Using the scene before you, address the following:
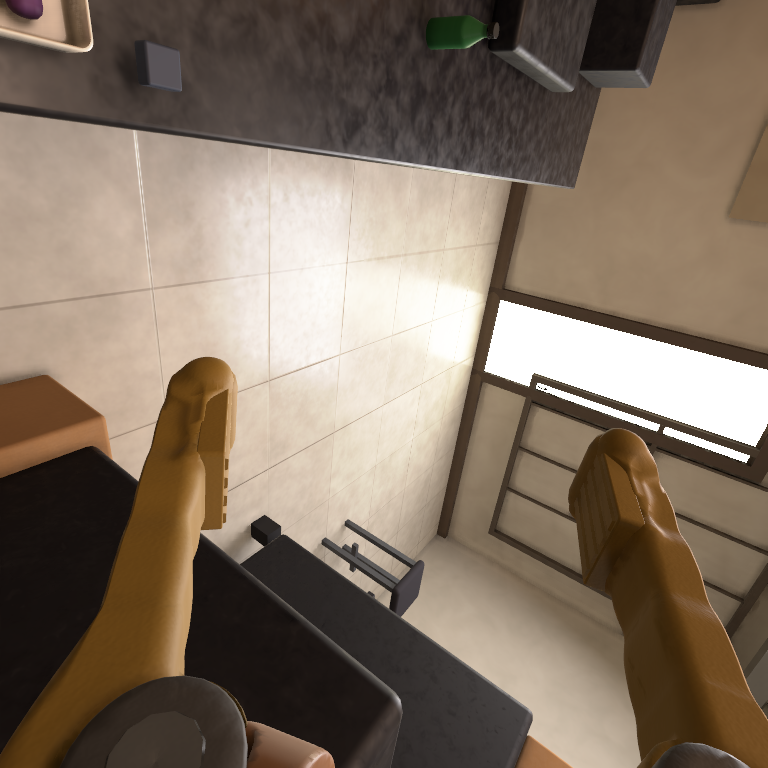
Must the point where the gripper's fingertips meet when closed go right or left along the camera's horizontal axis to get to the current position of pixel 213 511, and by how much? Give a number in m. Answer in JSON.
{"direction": "left", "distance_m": 0.046}

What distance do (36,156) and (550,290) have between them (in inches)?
145.78

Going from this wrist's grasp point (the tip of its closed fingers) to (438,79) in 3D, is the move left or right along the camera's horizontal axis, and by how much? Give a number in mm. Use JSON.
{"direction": "right", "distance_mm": 135}

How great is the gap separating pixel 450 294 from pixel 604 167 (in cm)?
152.7

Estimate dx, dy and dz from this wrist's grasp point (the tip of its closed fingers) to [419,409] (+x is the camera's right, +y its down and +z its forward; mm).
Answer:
(300, 207, 3796)

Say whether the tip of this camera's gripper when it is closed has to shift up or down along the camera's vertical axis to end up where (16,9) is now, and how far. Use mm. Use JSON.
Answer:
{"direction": "up", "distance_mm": 428}

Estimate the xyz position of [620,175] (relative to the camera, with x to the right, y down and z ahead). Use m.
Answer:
(1.817, -1.602, 3.478)

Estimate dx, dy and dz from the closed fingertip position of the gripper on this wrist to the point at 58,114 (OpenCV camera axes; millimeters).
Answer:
(-428, -363, 450)

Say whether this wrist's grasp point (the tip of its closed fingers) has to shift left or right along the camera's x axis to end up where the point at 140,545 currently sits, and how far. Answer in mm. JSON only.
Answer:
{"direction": "left", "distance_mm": 46}

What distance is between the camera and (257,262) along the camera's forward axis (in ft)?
6.55

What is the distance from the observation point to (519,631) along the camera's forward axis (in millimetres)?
4510

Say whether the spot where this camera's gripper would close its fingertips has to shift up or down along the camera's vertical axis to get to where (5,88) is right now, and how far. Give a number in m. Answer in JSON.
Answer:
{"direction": "up", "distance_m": 0.364}

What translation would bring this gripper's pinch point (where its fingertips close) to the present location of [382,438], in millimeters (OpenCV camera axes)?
(-20, 412, 3413)

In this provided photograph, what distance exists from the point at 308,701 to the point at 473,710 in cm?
140.1

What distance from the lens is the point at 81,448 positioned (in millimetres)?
1254

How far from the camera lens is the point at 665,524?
103 millimetres

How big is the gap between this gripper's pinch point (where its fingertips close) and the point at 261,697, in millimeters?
802

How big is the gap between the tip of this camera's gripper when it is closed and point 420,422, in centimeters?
393.6

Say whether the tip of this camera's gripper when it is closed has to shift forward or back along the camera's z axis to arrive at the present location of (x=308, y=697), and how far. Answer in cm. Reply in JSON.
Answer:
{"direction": "forward", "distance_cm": 60.6}

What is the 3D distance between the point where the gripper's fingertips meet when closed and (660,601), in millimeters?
72
